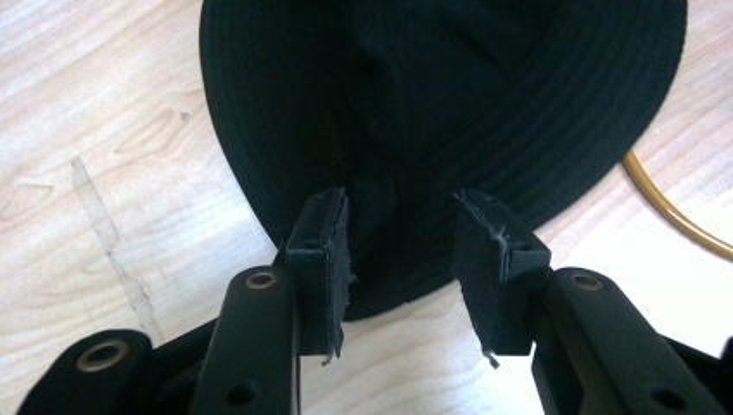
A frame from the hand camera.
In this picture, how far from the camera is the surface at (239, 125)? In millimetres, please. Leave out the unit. 187
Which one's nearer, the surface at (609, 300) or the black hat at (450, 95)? surface at (609, 300)
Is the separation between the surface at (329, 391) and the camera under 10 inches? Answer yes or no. yes
